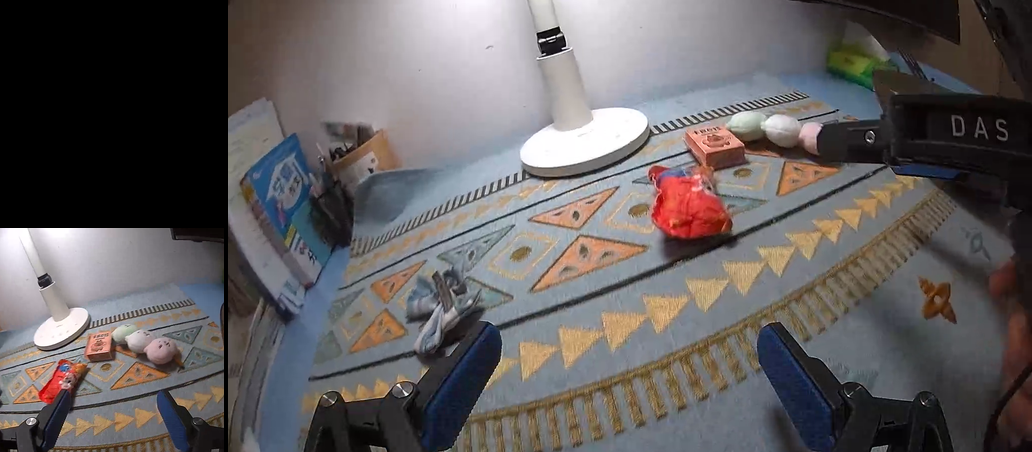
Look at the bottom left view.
Q: please estimate depth for the spot at [35, 292]
Report lengths in inches.
A: 15.0
Q: Judge whether the spot at [134, 301] lies more than 7 inches away from the camera.
A: yes
Q: Measure the straight-line distance from the spot at [51, 310] to the spot at [134, 301]. Report lengths in inches.
A: 8.5
Q: Where along the depth axis is the spot at [39, 350], counting from the camera in inches?
A: 12.6
Q: Does the camera see the spot at [207, 385] at a greater distance than the spot at [51, 310]?
A: no
Q: So how far away from us is the spot at [31, 350] in this picture in inches?
A: 13.0
Q: Give me the depth of the spot at [64, 265]. Report lengths in inches.
A: 13.7
